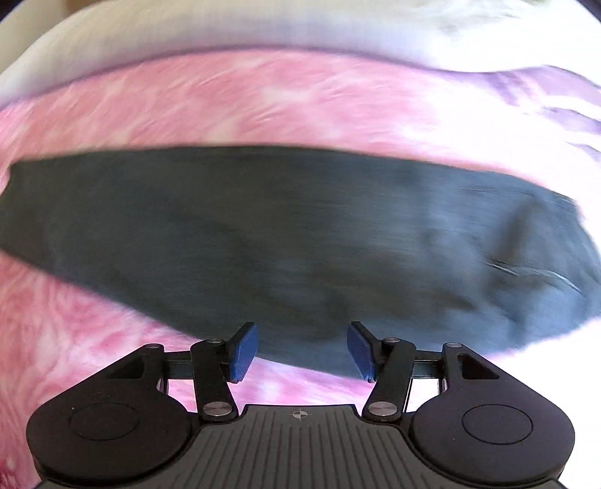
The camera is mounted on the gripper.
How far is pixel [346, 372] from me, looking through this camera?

Roughly 18.0 centimetres.

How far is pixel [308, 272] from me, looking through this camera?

Roughly 21.1 centimetres.

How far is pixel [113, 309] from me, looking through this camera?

Roughly 19.2 centimetres.

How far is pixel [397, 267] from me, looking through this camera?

Roughly 21.6 centimetres.

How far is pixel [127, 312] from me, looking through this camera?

Roughly 19.2 centimetres.

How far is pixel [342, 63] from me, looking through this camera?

Roughly 37.3 centimetres.

